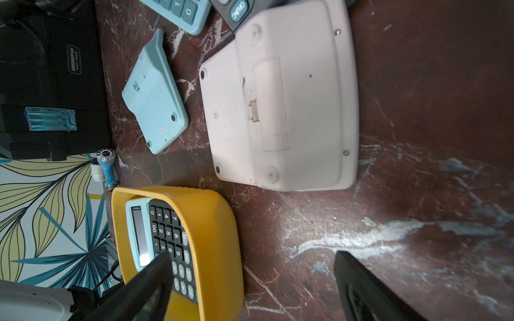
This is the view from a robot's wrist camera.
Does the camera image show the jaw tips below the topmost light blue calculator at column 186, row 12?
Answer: yes
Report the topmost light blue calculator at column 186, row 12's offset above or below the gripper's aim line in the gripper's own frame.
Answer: up 13.2 centimeters
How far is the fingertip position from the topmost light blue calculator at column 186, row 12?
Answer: 23.5 centimeters
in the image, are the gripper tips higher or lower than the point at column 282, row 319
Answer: higher
